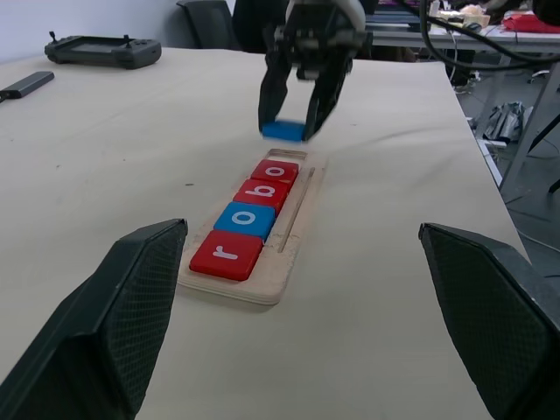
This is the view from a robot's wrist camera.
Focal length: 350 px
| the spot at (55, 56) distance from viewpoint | 62 cm. |
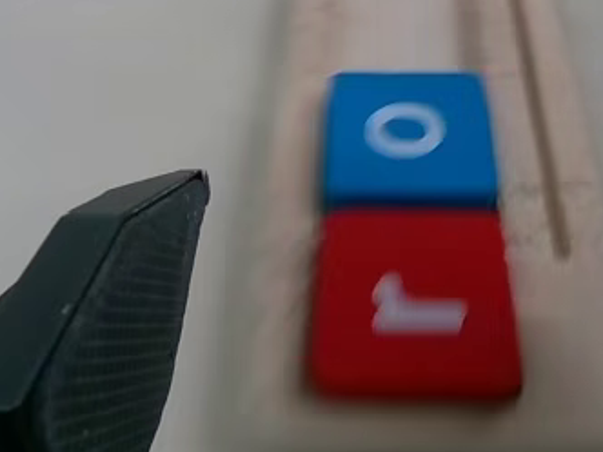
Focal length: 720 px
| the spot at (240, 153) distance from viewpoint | 16 cm. |
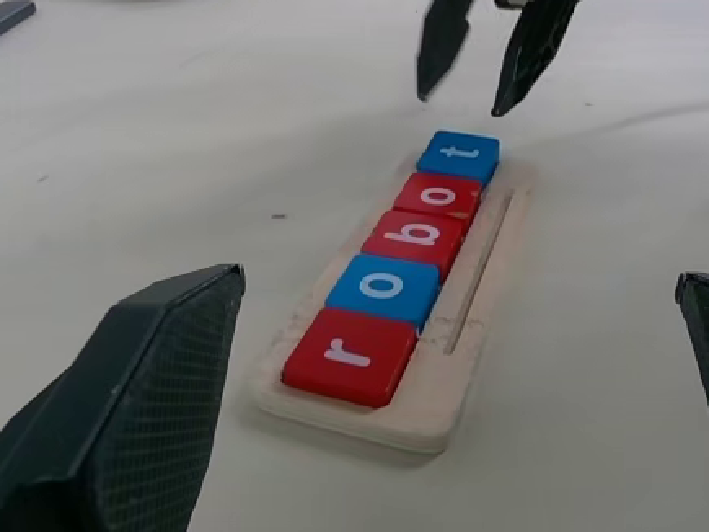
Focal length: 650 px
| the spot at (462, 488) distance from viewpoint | 17 cm. |
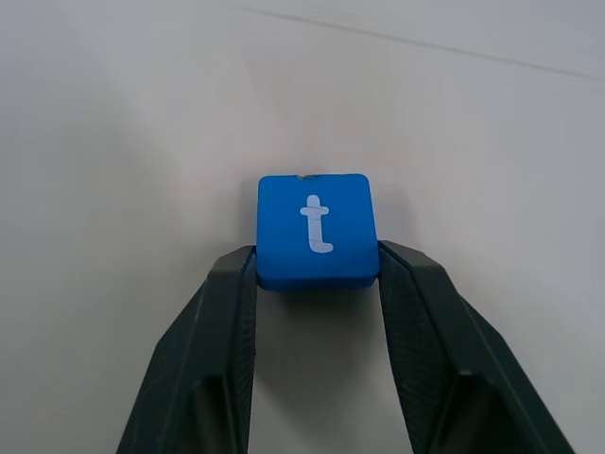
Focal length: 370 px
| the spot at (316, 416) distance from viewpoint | 9 cm. |
